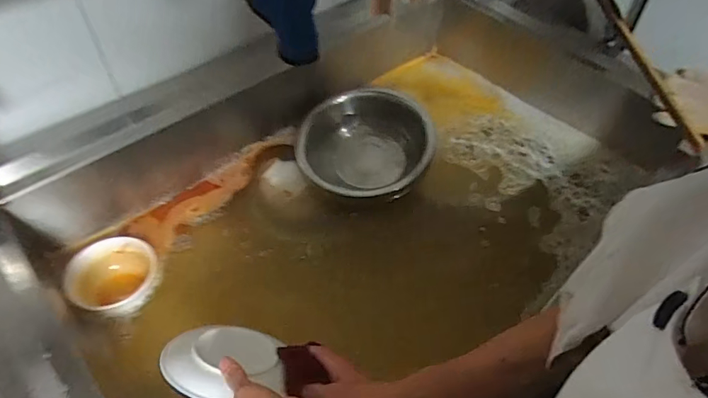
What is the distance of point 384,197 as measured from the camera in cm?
74.3

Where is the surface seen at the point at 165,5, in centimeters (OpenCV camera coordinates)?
(-30.0, -30.8, 67.5)

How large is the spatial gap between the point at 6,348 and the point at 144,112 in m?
0.37

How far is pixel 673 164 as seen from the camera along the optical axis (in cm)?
71.8

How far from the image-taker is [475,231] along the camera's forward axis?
2.461ft

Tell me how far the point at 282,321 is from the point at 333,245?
0.15 metres

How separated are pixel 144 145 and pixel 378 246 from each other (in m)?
0.42

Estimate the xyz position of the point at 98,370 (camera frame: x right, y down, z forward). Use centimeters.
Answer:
(-35.7, 24.0, 59.3)

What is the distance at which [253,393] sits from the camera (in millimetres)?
400

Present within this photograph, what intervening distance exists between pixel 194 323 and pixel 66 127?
1.144ft

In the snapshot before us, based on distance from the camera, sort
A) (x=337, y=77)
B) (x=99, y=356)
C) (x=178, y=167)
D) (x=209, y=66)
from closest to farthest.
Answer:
(x=99, y=356) < (x=209, y=66) < (x=178, y=167) < (x=337, y=77)

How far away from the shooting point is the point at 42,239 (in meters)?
0.67

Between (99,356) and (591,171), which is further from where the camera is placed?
(591,171)

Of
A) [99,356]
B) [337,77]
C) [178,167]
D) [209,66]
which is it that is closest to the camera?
[99,356]

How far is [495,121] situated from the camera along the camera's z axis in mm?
868

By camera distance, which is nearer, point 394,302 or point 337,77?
point 394,302

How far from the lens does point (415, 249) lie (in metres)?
0.73

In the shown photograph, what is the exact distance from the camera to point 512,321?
681mm

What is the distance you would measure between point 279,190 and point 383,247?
0.23 m

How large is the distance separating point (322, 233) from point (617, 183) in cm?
54.4

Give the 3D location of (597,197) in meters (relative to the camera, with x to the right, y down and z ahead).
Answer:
(0.444, -0.003, 0.776)

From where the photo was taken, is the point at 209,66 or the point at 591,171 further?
the point at 591,171

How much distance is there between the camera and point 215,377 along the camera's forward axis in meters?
0.44
